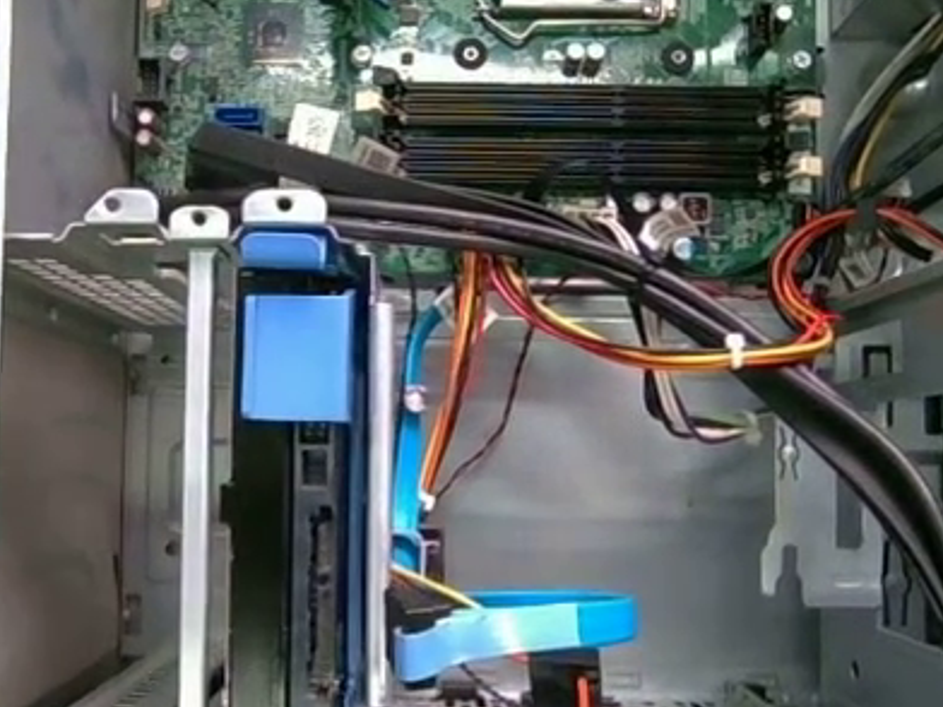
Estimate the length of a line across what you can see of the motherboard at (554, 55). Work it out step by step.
Actual span ≈ 24.2 cm
Endpoints: (140, 55), (816, 55)
Span in pixels = 816 - 140 = 676 px
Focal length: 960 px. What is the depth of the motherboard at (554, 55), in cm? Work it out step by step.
Depth = focal length * actual span / span in pixels = 960 * 24.2 / 676 = 34.4 cm
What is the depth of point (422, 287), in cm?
34.6
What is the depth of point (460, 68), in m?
0.340
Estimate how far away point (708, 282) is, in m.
0.337
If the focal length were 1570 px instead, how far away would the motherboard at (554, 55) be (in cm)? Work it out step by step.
Depth = focal length * actual span / span in pixels = 1570 * 24.2 / 676 = 56.2 cm
